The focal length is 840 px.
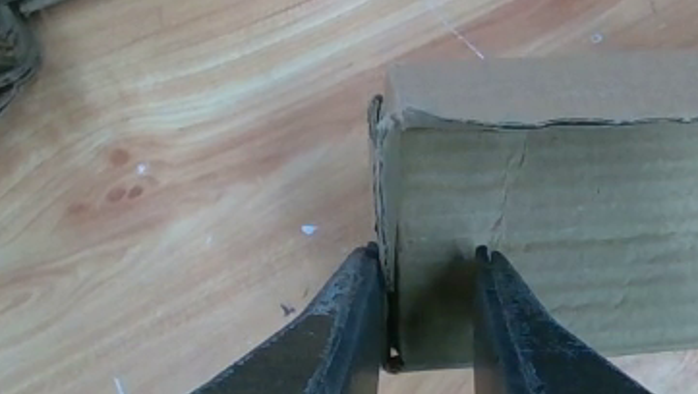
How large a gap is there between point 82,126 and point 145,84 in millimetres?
22

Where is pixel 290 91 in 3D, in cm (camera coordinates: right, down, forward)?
(-1.6, -3.1, 24.9)

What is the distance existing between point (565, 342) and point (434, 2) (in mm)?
171

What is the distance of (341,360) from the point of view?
0.095m

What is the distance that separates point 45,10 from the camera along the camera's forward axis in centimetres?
25.5

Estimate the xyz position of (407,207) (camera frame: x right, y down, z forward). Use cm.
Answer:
(1.0, 0.2, 13.5)

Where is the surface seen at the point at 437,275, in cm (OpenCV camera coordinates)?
(1.5, 1.3, 13.9)

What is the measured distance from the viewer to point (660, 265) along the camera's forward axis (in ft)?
0.465

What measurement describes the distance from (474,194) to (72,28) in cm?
16.4

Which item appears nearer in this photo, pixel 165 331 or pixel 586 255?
pixel 586 255

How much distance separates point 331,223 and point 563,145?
0.116m

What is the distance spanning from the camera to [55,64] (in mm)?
253

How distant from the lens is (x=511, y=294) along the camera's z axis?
0.382 feet

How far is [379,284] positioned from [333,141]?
115 millimetres

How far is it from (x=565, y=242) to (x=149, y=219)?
0.142 m

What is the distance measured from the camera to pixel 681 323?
0.148 meters

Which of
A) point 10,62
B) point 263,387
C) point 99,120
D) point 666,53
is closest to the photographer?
point 263,387

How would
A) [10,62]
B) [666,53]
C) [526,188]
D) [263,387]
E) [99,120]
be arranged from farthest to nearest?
[99,120] > [10,62] > [666,53] > [526,188] > [263,387]

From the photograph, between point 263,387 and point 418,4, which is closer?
point 263,387

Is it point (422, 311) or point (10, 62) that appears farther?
point (10, 62)

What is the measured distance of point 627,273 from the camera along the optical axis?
0.466 ft

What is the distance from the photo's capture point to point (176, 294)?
0.243 metres

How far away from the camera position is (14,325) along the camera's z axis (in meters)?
0.244
